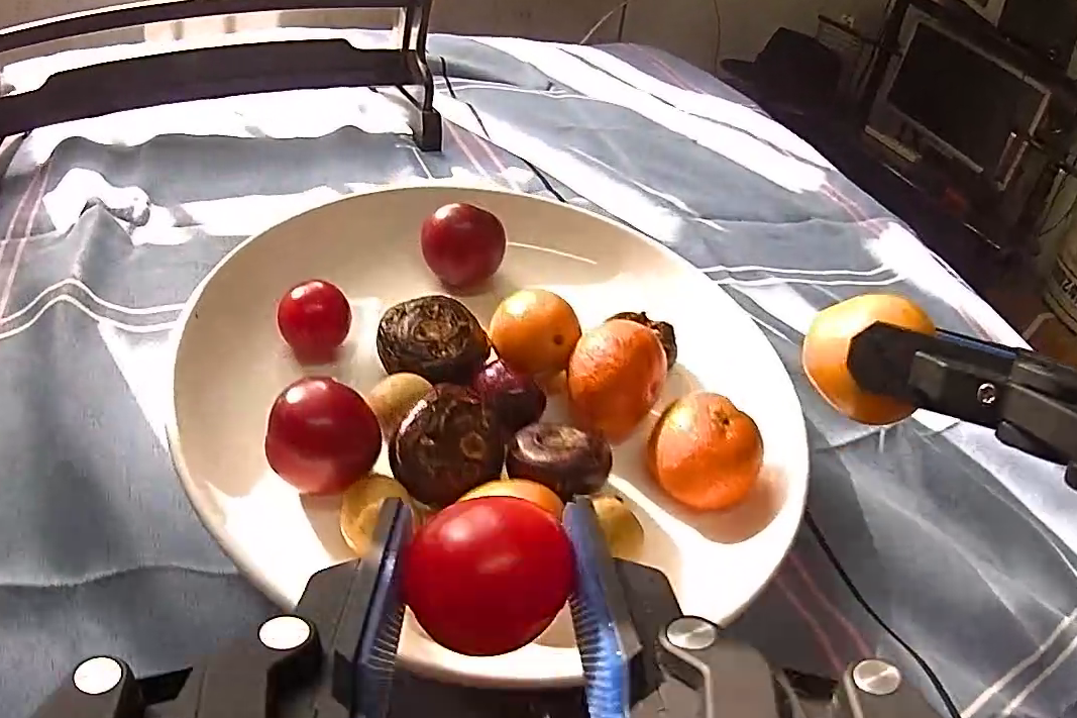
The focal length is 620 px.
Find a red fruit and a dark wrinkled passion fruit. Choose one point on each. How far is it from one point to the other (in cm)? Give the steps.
Red fruit: pixel (326, 441), depth ≈ 19.2 cm
Dark wrinkled passion fruit: pixel (432, 336), depth ≈ 24.4 cm
Offset in the image plane ≈ 4.6 cm
Depth offset = 24.4 − 19.2 = 5.2 cm
Distance = √(offset in the image plane² + depth offset²) = √(4.6² + 5.2²) = 6.9 cm
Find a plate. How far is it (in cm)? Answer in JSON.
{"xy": [230, 364], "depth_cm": 23.1}
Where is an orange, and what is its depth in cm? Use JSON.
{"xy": [702, 450], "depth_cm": 21.1}
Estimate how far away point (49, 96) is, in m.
0.34
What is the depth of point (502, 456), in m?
0.21
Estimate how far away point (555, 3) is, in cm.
107.4
